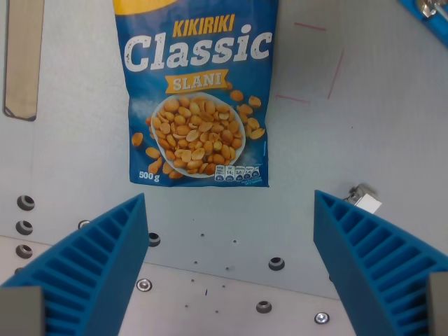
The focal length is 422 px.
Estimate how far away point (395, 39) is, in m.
0.31
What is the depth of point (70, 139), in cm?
33.8
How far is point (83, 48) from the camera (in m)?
0.31
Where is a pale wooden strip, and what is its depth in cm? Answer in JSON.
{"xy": [21, 56], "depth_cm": 31.1}
